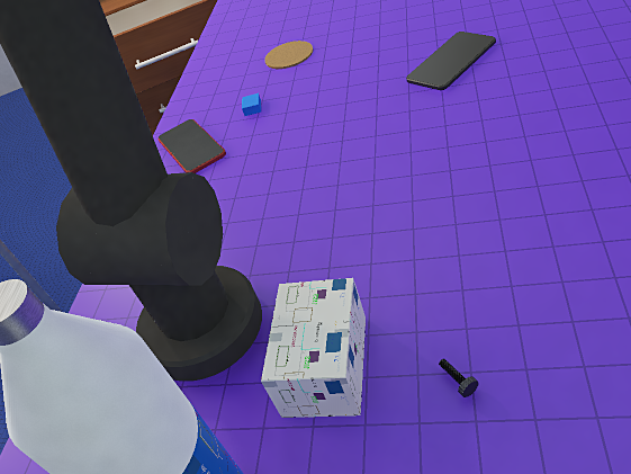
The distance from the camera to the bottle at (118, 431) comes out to 33 centimeters.
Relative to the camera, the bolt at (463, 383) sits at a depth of 53 centimeters.
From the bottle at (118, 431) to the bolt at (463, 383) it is 31 centimeters.
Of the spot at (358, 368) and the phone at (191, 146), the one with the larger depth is the phone at (191, 146).
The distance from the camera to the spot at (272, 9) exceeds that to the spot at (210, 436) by 83 centimeters.
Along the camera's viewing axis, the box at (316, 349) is 53 centimeters out.
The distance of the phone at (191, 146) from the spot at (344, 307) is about 48 centimeters.
